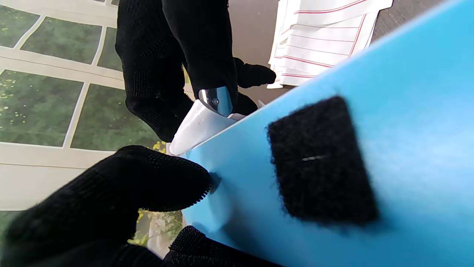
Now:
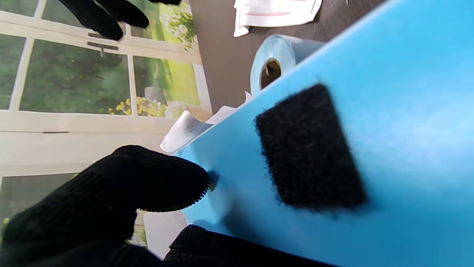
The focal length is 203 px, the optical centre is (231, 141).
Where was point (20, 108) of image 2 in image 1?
[71, 146]
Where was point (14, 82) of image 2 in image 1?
[69, 122]
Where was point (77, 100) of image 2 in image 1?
[120, 139]
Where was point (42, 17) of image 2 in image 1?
[98, 64]
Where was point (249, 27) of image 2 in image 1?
[283, 85]
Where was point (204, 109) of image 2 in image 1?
hidden
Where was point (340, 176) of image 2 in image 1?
on the gripper
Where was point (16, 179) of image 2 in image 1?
hidden
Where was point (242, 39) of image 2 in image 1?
[275, 91]
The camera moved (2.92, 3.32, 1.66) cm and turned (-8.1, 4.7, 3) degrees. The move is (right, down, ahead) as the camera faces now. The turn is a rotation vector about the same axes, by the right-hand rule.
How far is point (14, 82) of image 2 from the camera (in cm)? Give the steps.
Same point in image 1: (69, 122)
Lens distortion: too large to triangulate
Estimated depth: about 39.4 cm
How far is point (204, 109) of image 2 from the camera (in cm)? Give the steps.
Same point in image 1: hidden, so can't triangulate
Estimated depth: about 58.8 cm
